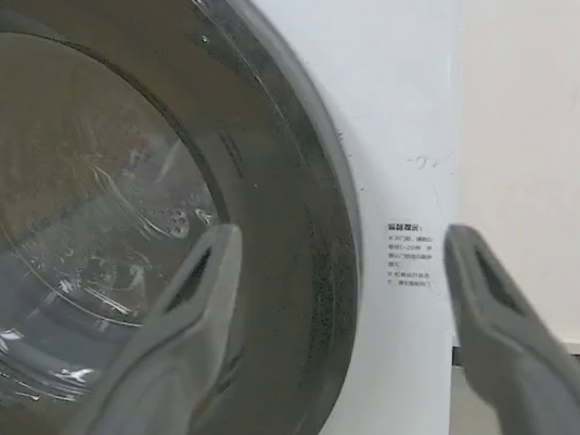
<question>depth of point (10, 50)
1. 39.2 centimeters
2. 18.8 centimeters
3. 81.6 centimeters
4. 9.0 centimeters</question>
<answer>1</answer>
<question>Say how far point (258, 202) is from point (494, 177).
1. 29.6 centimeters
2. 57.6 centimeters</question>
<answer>2</answer>
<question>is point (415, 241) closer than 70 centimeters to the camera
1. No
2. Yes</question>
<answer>2</answer>
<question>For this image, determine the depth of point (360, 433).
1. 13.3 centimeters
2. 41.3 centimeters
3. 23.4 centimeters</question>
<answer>2</answer>
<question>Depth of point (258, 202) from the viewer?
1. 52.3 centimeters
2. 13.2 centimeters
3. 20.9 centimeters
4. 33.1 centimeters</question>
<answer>4</answer>
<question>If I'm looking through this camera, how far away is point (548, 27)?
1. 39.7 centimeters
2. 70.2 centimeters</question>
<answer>2</answer>
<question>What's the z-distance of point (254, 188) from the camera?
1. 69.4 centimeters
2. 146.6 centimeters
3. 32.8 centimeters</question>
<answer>3</answer>
